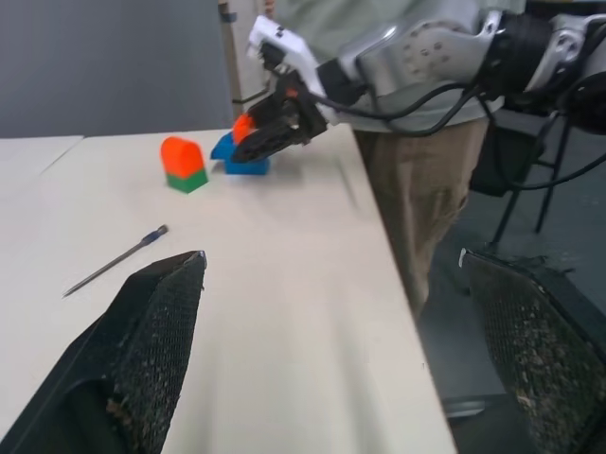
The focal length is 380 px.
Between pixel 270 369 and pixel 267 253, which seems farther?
pixel 267 253

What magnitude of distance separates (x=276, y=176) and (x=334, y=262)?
0.513 ft

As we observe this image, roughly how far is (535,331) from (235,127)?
372mm

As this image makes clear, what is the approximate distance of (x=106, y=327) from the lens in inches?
2.51

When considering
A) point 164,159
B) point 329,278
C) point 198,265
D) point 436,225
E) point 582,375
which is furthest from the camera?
point 436,225

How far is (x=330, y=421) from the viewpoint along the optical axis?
194mm

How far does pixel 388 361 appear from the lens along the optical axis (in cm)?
22.1

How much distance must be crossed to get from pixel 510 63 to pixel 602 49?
58 millimetres

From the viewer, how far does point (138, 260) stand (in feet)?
1.024

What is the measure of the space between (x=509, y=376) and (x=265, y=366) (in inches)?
6.48

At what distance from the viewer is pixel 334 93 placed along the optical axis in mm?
341

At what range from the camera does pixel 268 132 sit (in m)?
0.356

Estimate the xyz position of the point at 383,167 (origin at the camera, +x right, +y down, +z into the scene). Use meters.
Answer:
(0.137, -0.103, 0.620)

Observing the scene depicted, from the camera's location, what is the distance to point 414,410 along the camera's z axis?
0.197 metres

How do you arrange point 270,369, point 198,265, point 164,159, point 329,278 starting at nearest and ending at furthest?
point 198,265 < point 270,369 < point 329,278 < point 164,159

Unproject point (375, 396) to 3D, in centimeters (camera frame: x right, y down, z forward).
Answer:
(4.1, 9.2, 20.4)

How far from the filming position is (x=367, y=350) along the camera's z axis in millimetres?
228

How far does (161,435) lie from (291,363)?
0.520ft

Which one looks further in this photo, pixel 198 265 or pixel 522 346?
pixel 198 265

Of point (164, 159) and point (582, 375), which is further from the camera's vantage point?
point (164, 159)

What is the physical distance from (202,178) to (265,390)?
259mm

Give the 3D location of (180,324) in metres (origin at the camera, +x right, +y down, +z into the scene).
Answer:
(-0.027, 0.021, 0.083)

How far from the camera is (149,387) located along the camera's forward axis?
0.067 m
